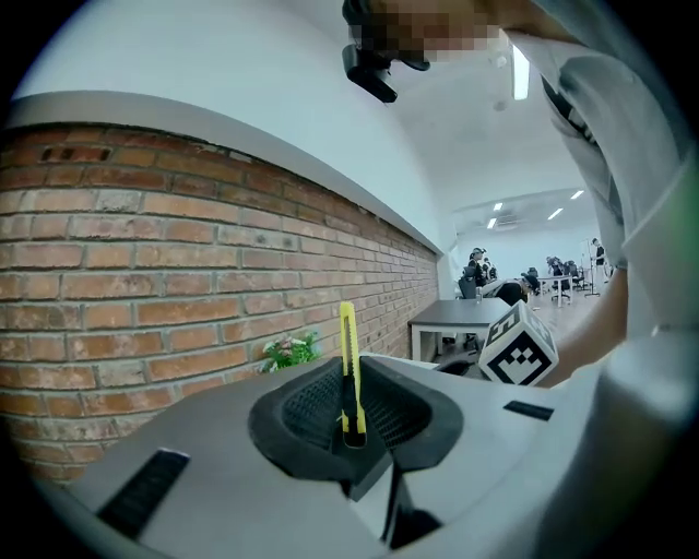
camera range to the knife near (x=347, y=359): 112 mm
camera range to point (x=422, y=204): 1405 mm
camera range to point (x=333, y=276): 649 mm
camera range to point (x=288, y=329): 475 mm
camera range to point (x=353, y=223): 782 mm
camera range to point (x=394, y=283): 1093 mm
